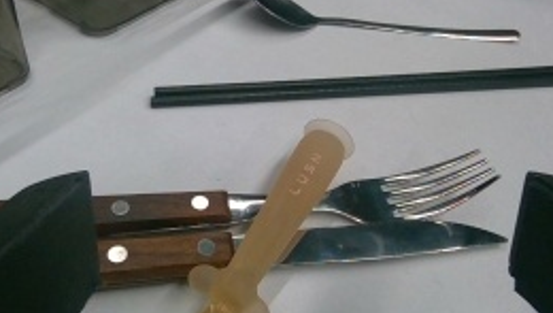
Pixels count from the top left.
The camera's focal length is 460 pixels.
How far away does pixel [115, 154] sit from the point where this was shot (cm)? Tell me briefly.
From the lens, pixel [115, 154] is about 18.1 cm away.
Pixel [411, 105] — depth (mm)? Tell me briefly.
From the lens, pixel [411, 105] is about 235 mm away.
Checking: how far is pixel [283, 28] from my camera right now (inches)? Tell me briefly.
In camera coordinates, pixel [283, 28] has a depth of 10.3 in.
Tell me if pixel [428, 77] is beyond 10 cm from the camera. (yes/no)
yes
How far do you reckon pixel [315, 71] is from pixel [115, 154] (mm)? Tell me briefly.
The straight-line distance between pixel [315, 71] and pixel [115, 154] is 112 mm.
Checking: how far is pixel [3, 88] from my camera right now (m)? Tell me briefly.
Measured from the camera, pixel [3, 88] is 0.191 m away.
